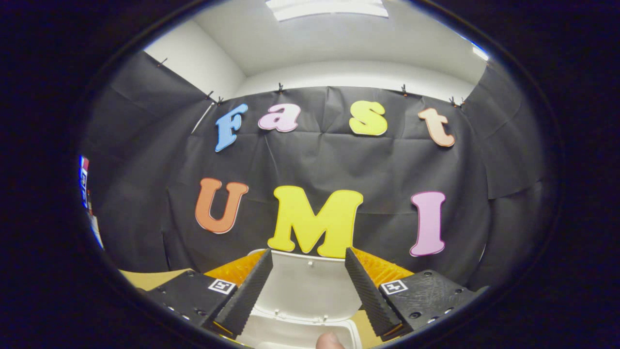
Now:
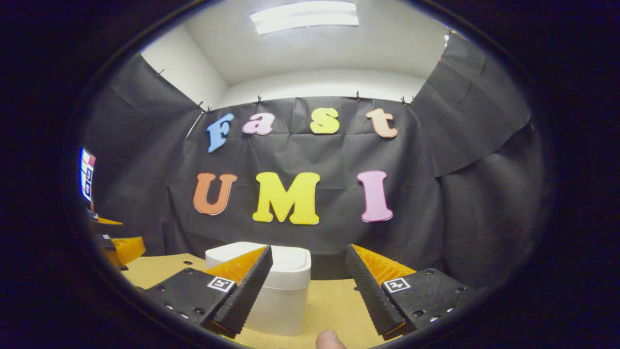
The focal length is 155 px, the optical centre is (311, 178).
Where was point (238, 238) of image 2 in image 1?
hidden
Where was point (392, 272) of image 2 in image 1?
on the gripper
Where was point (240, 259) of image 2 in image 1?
on the gripper
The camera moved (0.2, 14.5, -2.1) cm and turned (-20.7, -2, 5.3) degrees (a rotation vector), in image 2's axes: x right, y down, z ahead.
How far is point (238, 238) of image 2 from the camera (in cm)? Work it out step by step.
In image 1: hidden, so can't triangulate
Estimated depth ≈ 55.7 cm
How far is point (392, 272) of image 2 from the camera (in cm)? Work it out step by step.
In image 1: it moves with the camera, so can't triangulate
Estimated depth ≈ 7.1 cm
